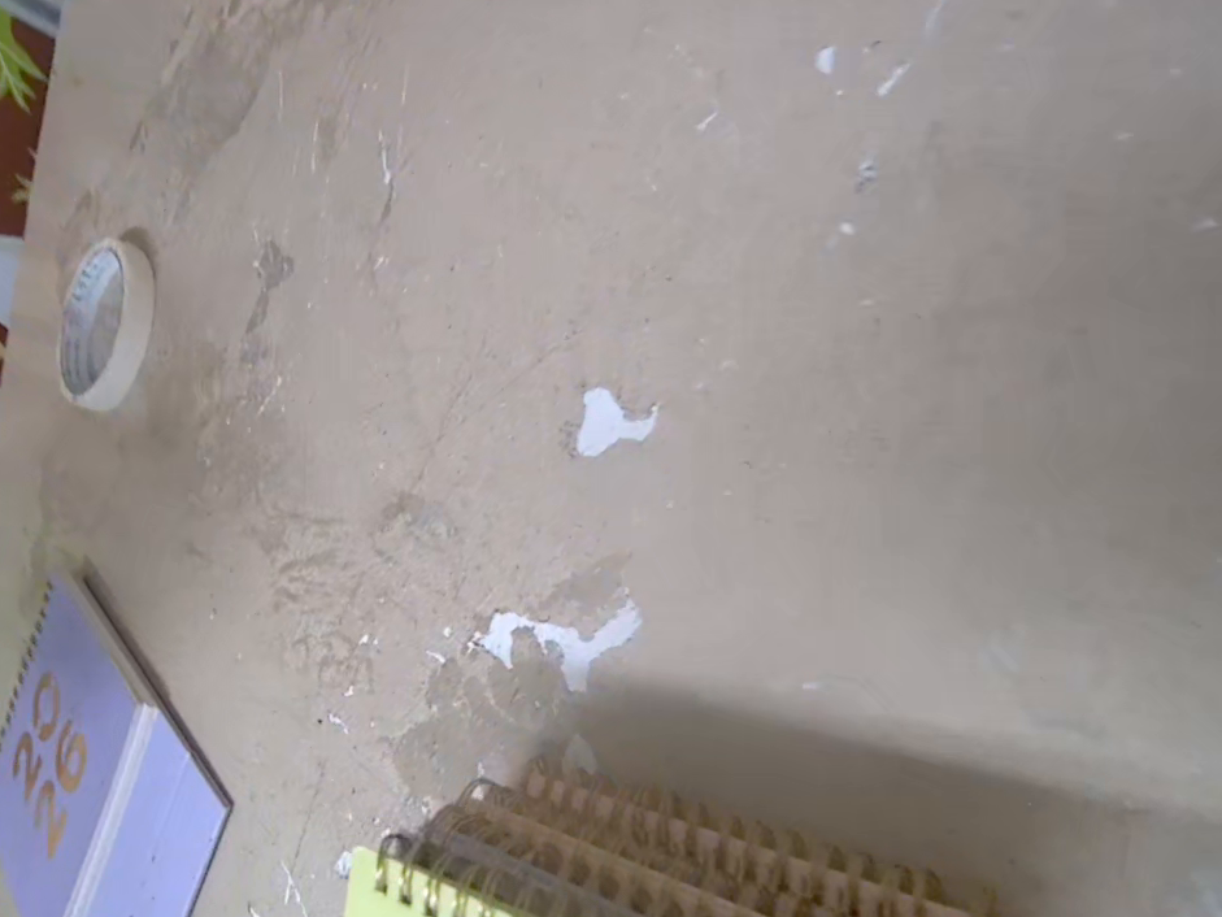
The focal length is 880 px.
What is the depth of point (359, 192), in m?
0.377
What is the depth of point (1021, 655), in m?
0.193
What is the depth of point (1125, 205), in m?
0.191
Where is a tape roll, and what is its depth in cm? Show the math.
Position in the image: (104, 331)
Opposite edges: (95, 409), (116, 239)
Apparent size = √((116 − 95)² + (409 − 239)²) = 171 px
Actual size ≈ 9.4 cm
Depth = focal length × actual size / apparent size = 880 × 9.4 / 171 = 48.4 cm
